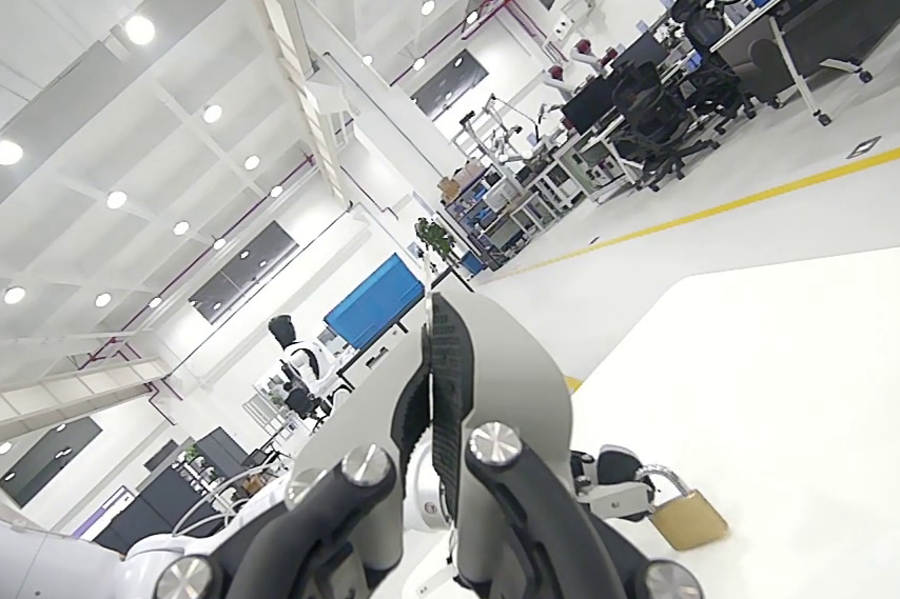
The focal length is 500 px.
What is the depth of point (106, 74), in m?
4.263
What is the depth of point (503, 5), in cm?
699.8
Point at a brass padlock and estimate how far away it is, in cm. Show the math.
Position in the image: (686, 519)
Edge pixels: (656, 526), (696, 490)
Span in pixels = sqrt((696 - 656)**2 + (526 - 490)**2) = 54 px
Actual span ~ 4.0 cm
Distance from the camera = focal length * actual span / span in pixels = 500 * 4.0 / 54 = 37.0 cm
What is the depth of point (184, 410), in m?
7.181
